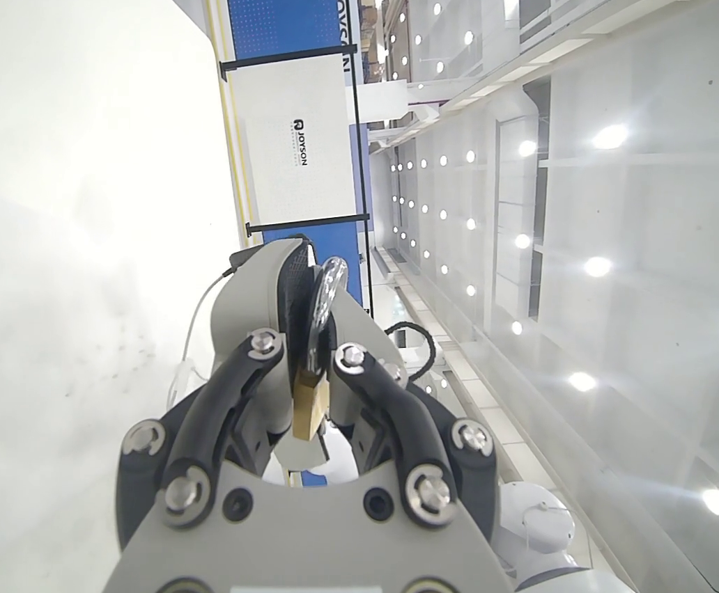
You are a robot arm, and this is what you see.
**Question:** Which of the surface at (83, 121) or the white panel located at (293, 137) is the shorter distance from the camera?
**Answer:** the surface at (83, 121)

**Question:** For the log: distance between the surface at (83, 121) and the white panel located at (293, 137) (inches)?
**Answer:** about 104.3 inches

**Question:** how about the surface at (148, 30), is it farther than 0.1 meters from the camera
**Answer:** yes

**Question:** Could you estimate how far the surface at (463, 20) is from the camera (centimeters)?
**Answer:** about 449.9 centimeters

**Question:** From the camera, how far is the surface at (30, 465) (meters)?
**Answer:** about 0.181 meters

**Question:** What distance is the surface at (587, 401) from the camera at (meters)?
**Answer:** about 4.114 meters

